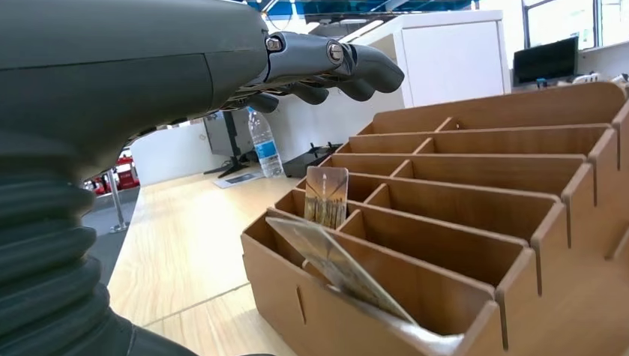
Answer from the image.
So is pixel (591, 260) further from the camera than 3 in, would you say?
yes

Checking: how far is pixel (601, 253) from my camera right now?
~5.5 in

Judge whether pixel (509, 329) lies more than 2 in away from the camera.
yes

distance from camera to pixel (555, 306)?
~4.9 in

What's the depth to pixel (188, 144)?
~53.7 in

How far is it from pixel (591, 260) over to pixel (509, 329)?
~2.4 in

